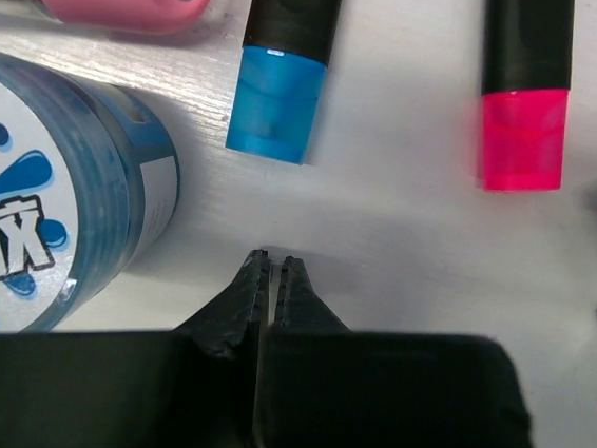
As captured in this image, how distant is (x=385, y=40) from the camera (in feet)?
0.450

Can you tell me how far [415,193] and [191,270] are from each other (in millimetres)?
86

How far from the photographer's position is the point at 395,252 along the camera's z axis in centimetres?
15.3

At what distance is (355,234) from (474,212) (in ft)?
0.144

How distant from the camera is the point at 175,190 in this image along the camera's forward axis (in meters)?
0.138

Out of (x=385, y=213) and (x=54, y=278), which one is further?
(x=385, y=213)

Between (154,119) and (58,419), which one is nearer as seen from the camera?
(58,419)

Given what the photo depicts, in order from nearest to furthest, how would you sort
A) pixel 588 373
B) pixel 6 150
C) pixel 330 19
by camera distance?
pixel 6 150, pixel 330 19, pixel 588 373

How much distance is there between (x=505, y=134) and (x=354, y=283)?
0.072 metres

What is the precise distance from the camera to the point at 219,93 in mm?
139

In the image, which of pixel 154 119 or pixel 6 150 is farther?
pixel 154 119

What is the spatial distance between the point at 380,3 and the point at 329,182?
6.1 cm

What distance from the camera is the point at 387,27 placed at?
0.447 ft

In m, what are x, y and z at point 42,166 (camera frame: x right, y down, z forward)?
(-0.047, -0.011, 0.075)

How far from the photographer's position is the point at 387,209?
150 millimetres

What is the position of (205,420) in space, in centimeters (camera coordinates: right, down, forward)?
(-1.2, 2.6, 5.5)

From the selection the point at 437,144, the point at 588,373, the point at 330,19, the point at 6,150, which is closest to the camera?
the point at 6,150

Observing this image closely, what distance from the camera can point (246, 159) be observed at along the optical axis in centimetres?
14.4

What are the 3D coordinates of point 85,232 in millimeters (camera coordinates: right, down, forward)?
(-41, 2, 79)

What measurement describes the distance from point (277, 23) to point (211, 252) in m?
0.080

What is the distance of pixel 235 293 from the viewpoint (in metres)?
0.103

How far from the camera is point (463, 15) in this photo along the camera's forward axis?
13.6 cm

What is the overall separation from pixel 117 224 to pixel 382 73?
9.8 cm
